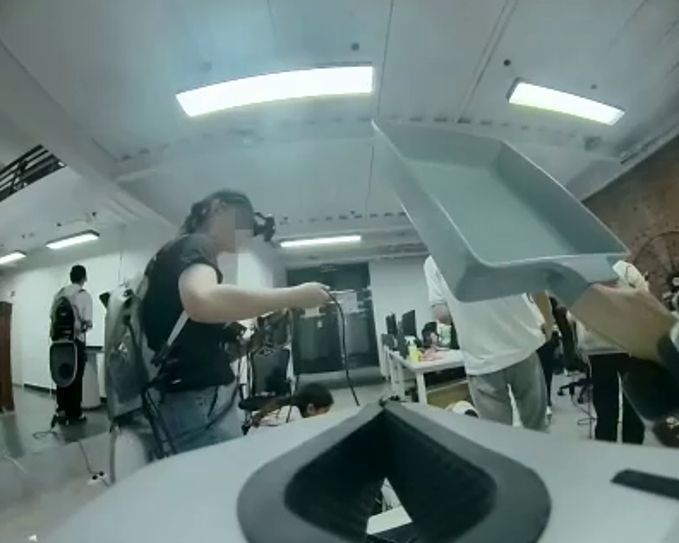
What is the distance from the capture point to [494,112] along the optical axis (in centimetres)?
183.3

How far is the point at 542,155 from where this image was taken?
88.66 inches

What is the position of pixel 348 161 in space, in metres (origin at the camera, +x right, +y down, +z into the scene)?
(0.080, -1.144, 2.581)

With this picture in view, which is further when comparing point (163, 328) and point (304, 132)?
point (304, 132)

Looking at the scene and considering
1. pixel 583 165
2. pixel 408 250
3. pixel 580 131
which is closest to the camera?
pixel 580 131

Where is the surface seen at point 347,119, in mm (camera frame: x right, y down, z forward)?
(38, -1282, 1996)

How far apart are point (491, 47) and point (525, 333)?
1.85 metres

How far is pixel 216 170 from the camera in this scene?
2507 millimetres

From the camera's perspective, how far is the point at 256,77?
1.19m

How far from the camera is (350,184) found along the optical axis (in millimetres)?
3003

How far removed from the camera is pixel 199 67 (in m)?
1.38

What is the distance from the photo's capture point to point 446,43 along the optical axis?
1.27m

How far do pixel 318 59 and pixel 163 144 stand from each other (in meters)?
1.57

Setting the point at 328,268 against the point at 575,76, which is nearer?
the point at 575,76

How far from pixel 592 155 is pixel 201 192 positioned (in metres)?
4.45

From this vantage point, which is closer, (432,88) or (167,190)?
(432,88)

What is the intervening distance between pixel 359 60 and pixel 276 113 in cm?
77.5

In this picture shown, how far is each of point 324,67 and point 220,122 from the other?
1.17 m

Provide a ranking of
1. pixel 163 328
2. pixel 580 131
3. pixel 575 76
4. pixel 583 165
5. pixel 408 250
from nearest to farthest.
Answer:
pixel 163 328 < pixel 575 76 < pixel 580 131 < pixel 583 165 < pixel 408 250

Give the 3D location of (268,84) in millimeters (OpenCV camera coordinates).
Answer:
(-417, -1022, 1245)

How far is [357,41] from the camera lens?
131.3 cm

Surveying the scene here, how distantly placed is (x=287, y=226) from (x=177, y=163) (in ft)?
6.60

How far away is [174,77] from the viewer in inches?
55.53
